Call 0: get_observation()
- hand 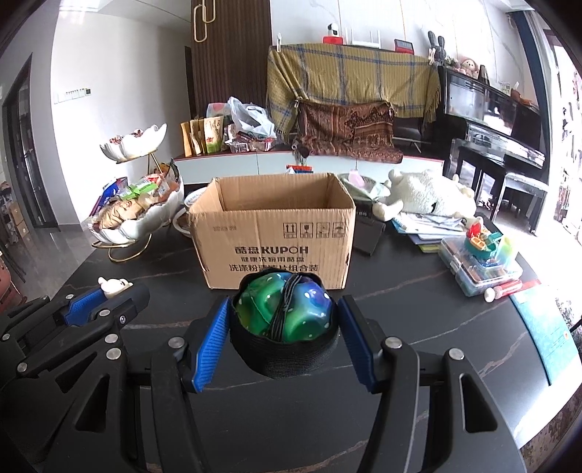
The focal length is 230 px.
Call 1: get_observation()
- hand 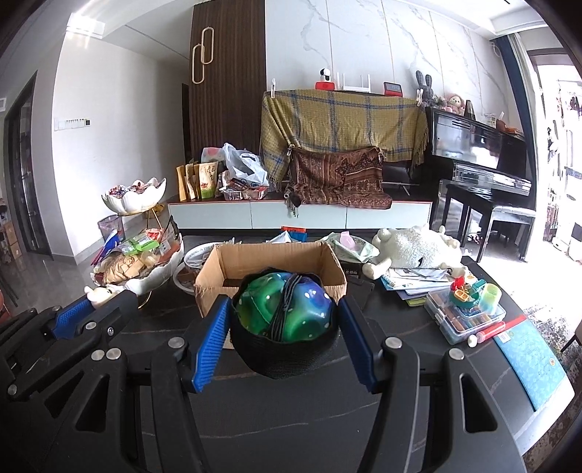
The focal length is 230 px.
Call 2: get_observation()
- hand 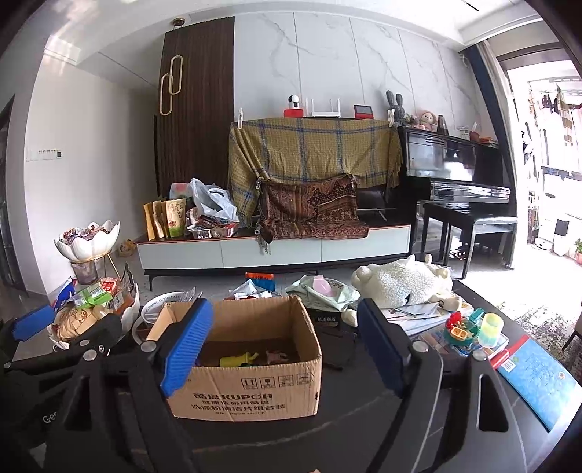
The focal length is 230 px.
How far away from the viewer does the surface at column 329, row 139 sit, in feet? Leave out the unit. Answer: 4.8
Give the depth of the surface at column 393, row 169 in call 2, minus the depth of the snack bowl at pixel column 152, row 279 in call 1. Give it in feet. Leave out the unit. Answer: 3.5
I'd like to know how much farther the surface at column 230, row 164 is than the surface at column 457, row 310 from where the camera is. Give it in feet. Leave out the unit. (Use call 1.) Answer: 3.8
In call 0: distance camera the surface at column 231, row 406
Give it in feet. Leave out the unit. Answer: 0.7
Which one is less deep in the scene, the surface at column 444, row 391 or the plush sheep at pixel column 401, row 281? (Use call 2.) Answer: surface at column 444, row 391
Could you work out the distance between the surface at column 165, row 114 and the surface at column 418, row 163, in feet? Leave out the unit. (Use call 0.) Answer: 10.8
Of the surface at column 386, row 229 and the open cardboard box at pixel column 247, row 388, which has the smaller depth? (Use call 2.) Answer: open cardboard box at pixel column 247, row 388
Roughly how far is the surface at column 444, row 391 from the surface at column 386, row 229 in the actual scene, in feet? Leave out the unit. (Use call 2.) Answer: 4.1
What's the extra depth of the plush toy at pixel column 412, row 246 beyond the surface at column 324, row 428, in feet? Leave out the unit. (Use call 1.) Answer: 1.0
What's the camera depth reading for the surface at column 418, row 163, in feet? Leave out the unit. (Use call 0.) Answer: 4.2
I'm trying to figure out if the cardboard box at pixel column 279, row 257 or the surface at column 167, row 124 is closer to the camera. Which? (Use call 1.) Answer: cardboard box at pixel column 279, row 257
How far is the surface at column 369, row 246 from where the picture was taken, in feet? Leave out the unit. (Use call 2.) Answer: 4.7
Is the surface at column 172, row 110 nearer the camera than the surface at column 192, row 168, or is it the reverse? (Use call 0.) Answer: surface at column 192, row 168
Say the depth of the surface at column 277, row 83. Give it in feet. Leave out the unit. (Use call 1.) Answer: 4.9
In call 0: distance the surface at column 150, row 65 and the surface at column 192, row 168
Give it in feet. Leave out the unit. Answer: 7.4
